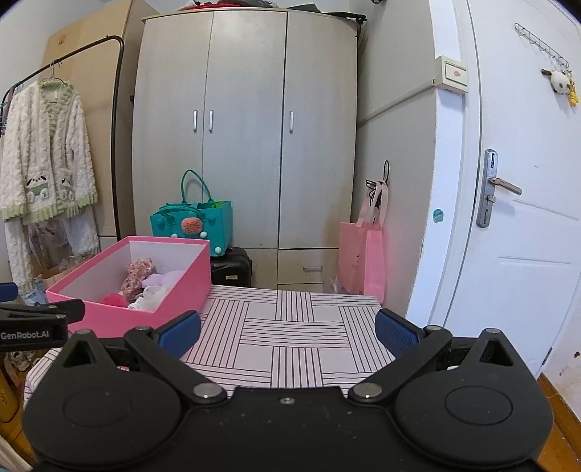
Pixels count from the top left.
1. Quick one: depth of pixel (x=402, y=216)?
approximately 0.783 m
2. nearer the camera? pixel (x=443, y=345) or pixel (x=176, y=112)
pixel (x=443, y=345)
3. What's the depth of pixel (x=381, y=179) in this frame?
approximately 0.964 m
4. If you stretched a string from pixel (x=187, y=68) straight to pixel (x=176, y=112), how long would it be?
approximately 0.220 m
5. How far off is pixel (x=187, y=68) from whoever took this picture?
approximately 0.958 m
